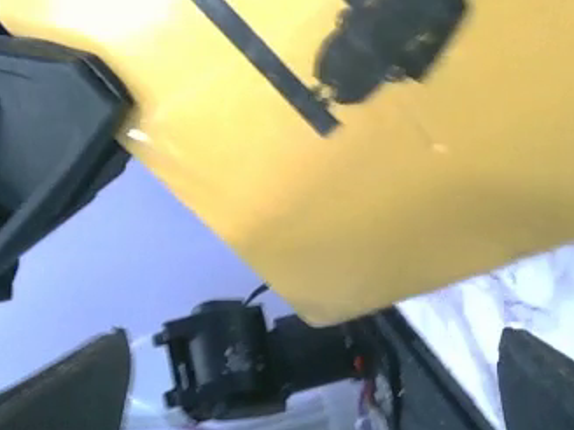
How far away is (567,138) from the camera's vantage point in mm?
96

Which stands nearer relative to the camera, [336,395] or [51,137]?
[51,137]

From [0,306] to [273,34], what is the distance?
73.6cm

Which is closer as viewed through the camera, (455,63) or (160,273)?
(455,63)

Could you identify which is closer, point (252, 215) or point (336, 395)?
point (252, 215)

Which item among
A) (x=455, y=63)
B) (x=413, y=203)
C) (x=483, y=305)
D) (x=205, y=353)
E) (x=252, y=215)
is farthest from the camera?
(x=205, y=353)

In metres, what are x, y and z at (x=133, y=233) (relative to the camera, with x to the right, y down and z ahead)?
(-0.172, 0.022, 0.795)

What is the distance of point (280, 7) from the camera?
0.109 m

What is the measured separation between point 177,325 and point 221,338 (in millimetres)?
35

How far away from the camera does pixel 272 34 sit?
4.45 inches

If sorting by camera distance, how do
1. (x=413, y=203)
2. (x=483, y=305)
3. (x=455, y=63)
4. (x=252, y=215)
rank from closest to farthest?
(x=455, y=63), (x=413, y=203), (x=252, y=215), (x=483, y=305)

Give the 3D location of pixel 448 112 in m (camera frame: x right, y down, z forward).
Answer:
(0.025, -0.016, 0.104)

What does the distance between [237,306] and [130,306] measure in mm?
330

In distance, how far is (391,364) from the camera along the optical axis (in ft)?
1.487

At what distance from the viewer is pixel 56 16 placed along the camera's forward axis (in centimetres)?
13.8

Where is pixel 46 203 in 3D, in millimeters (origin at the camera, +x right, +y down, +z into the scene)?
(-57, -2, 167)

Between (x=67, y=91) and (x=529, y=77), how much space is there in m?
0.092

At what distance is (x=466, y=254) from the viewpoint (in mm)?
122

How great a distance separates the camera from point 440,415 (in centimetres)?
37.8

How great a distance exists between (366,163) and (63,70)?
6.4 centimetres

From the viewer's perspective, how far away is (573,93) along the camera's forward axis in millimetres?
91

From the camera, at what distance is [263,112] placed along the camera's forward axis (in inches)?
4.90

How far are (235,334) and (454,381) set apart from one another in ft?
0.650
